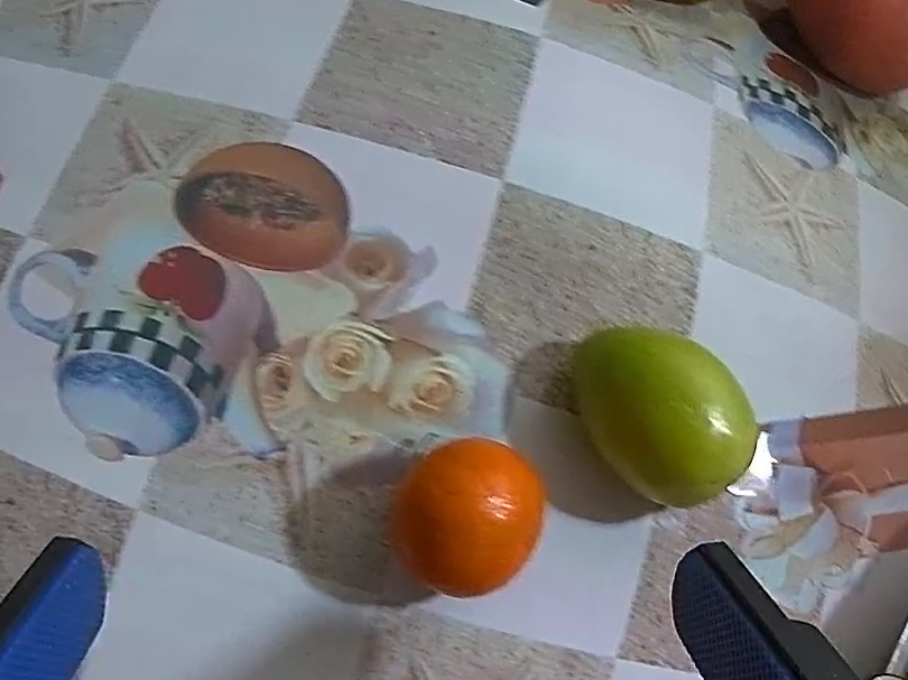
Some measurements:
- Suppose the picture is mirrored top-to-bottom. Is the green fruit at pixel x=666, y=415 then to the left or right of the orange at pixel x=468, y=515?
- right
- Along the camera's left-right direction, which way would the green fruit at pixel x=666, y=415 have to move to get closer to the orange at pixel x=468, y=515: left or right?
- left
